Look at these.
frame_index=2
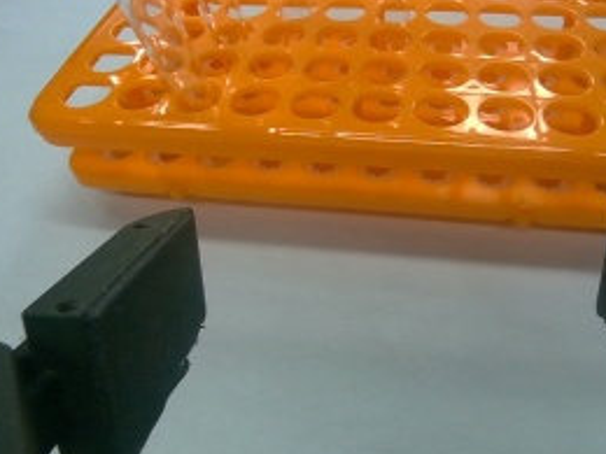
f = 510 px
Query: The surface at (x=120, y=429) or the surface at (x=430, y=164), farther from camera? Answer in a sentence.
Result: It would be the surface at (x=430, y=164).
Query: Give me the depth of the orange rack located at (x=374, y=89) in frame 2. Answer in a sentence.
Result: The orange rack located at (x=374, y=89) in frame 2 sits about 18.5 cm away.
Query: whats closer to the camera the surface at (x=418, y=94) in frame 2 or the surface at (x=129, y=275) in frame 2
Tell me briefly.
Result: The surface at (x=129, y=275) in frame 2, it seems.
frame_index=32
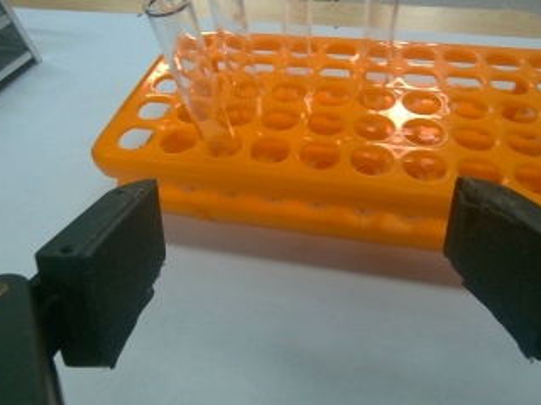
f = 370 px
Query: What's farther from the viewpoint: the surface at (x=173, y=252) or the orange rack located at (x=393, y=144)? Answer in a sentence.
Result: It's the surface at (x=173, y=252).
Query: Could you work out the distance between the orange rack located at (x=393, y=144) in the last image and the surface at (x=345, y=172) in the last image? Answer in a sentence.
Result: They're about 2.8 cm apart.
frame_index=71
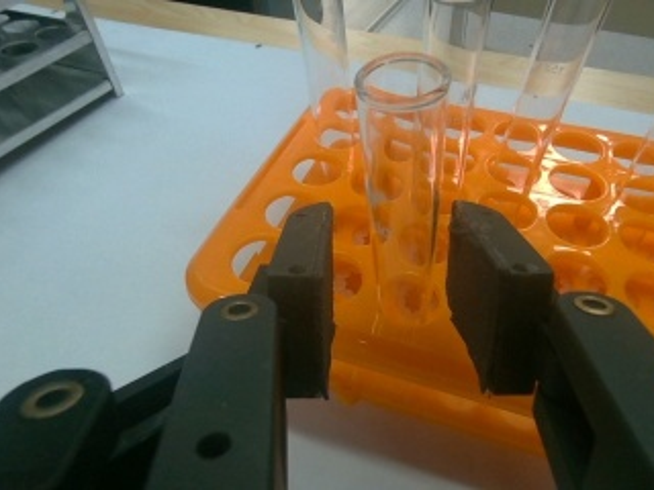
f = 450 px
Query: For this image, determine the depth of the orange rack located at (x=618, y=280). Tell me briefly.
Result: 12.1 cm or so.
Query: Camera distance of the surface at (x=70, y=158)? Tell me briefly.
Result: 25.4 cm from the camera.
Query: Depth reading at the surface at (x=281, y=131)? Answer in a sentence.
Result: That's 26.5 cm.
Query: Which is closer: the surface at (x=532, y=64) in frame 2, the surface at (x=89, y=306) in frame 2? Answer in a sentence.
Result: I'd say the surface at (x=89, y=306) in frame 2.
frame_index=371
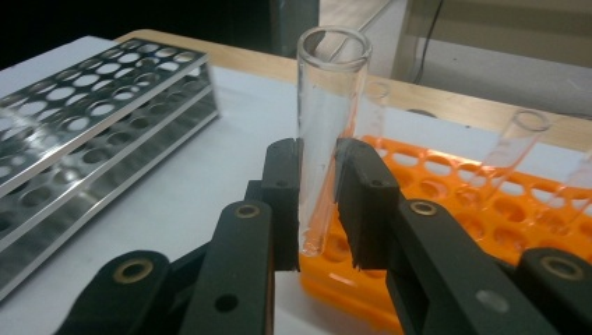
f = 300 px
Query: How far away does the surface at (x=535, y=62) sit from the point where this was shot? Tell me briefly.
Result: About 192.2 cm.
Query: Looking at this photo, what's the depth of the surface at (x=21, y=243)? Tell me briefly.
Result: Around 20.4 cm.
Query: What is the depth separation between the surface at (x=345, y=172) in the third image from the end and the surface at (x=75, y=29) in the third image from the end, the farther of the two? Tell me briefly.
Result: Looks like 21.1 cm.
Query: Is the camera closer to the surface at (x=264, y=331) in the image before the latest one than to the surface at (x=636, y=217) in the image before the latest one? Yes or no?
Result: yes
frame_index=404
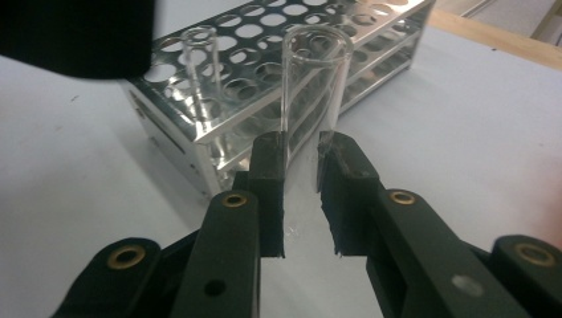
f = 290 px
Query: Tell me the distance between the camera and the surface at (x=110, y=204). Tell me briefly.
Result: Looks like 20.2 cm.
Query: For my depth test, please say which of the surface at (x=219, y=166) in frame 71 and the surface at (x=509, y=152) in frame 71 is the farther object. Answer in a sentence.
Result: I'd go with the surface at (x=219, y=166) in frame 71.
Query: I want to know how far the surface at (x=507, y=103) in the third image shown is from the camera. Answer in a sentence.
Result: The depth is 27.8 cm.
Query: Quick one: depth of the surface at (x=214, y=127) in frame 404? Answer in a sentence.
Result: The depth is 14.6 cm.
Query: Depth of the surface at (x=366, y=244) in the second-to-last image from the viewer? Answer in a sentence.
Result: It's about 8.2 cm away.
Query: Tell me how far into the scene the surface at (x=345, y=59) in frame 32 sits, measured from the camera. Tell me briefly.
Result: Estimated at 21.2 cm.
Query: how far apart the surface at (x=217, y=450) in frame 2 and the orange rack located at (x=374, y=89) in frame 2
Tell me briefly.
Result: Approximately 13.3 cm.
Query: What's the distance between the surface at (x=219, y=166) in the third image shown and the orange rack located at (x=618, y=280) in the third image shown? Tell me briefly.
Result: Roughly 19.5 cm in a straight line.
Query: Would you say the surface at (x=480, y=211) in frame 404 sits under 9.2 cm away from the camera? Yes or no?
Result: no
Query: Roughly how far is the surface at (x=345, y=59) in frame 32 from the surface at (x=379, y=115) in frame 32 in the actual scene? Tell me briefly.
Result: Estimated: 5.5 cm.
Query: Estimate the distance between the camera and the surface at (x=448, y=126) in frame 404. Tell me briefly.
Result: Maybe 24.4 cm.
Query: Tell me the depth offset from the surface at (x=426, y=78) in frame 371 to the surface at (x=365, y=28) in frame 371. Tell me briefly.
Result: Approximately 53.9 cm.
